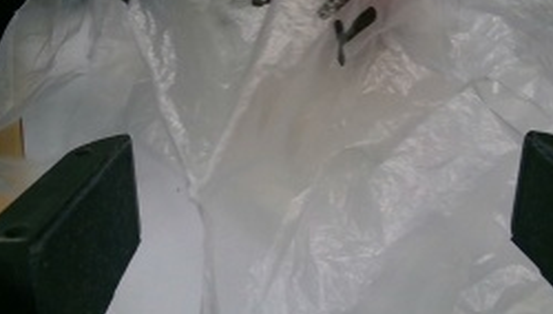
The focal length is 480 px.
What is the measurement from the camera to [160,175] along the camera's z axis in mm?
299

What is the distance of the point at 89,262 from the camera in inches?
2.95

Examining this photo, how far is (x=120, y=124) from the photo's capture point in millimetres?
330

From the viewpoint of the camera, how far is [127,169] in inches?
3.43

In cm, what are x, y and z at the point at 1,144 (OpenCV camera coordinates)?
(-19.7, -0.9, 34.5)

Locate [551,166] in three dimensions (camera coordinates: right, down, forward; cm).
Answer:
(5.0, 0.2, 8.6)

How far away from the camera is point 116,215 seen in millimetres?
83

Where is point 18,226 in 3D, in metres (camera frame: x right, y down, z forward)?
(-0.034, 0.009, 0.064)

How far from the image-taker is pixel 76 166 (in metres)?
0.080

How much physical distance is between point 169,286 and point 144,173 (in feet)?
0.272

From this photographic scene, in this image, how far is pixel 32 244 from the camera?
2.39 inches

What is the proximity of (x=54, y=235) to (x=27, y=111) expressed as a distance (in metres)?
0.333

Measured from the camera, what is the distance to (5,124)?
0.354 metres

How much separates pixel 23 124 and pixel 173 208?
155mm

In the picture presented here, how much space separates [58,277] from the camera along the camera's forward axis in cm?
6.7
